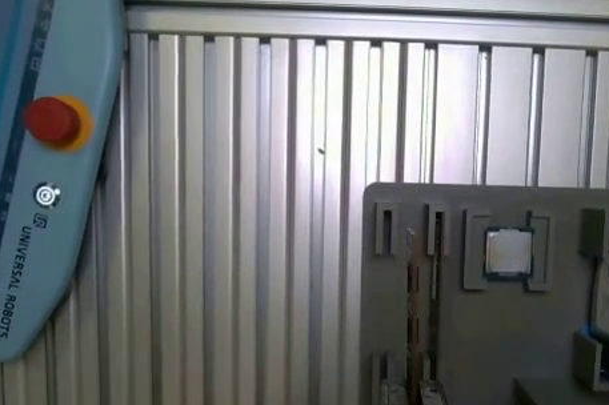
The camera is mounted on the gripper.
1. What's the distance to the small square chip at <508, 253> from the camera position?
0.373 metres
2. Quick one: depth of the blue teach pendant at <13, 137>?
0.348 metres
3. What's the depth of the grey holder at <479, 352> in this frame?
0.392 metres
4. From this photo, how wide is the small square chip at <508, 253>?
0.033 metres
